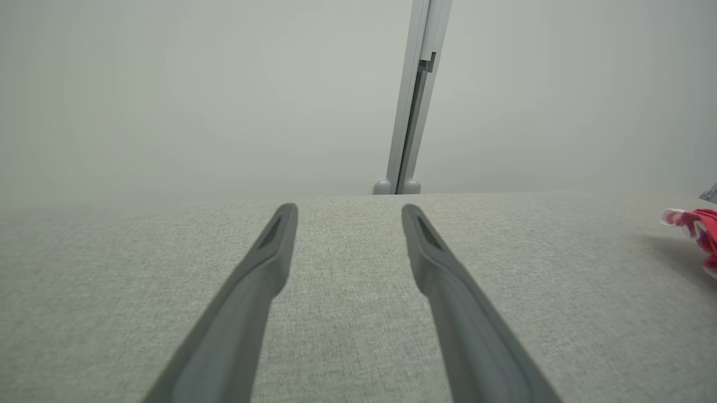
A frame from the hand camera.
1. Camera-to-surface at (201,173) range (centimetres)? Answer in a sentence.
The z-distance from the camera to the surface at (201,173) is 52.7 centimeters.
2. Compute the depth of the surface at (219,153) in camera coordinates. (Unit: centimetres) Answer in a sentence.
The camera is separated from the surface at (219,153) by 51.5 centimeters.
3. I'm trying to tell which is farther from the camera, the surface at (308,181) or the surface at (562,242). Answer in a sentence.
Looking at the surface at (308,181) and the surface at (562,242), the one further back is the surface at (308,181).
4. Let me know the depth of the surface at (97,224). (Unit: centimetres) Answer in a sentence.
The depth of the surface at (97,224) is 22.9 centimeters.
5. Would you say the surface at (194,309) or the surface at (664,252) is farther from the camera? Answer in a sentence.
Of the surface at (194,309) and the surface at (664,252), the one with the larger depth is the surface at (664,252).
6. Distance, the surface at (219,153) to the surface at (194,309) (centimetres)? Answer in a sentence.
The surface at (194,309) lies at a distance from the surface at (219,153) of about 42.2 centimeters.
